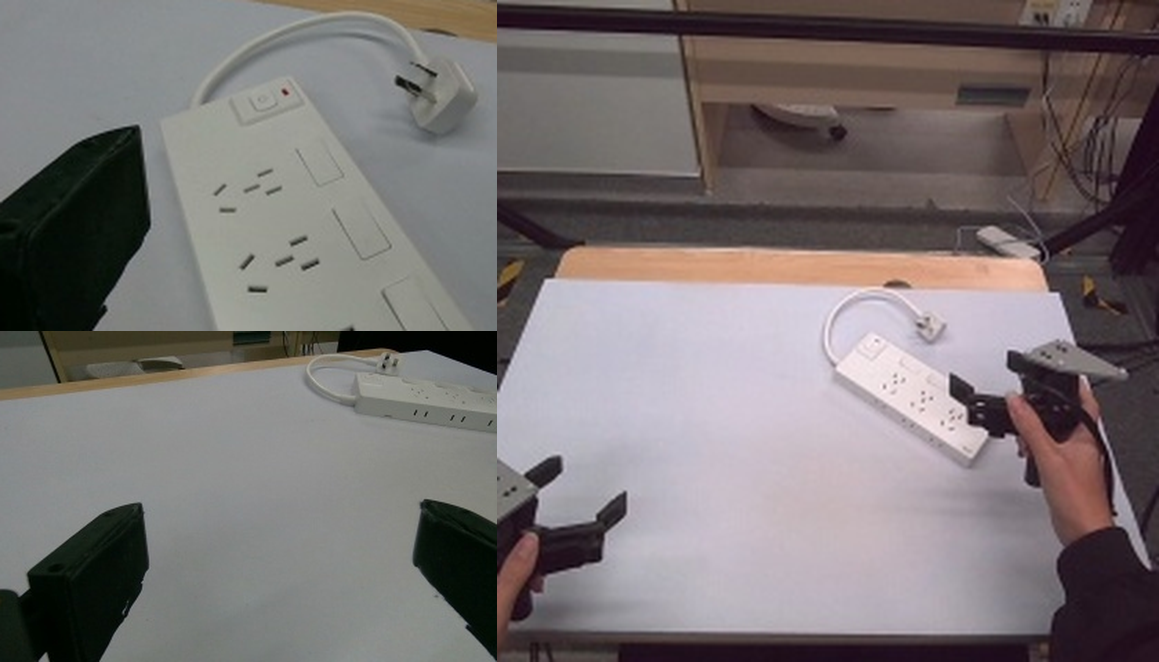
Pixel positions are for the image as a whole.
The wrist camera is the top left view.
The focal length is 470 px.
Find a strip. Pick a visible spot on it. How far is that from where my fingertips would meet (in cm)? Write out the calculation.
Where the fingertips would meet: pixel (347, 141), depth ≈ 11.2 cm
Strip: pixel (308, 252), depth ≈ 19.3 cm
Forward = object depth − fingertip depth = 19.3 − 11.2 = 8.1 cm
Right of the fingertips ≈ -1.0 cm
Down from the fingertips ≈ 5.1 cm
Distance = √(forward² + right² + down²) = √(8.1² + (-1.0)² + 5.1²) = 9.6 cm
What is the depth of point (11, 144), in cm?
30.6
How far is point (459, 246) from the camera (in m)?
0.215
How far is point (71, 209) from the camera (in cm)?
6.8
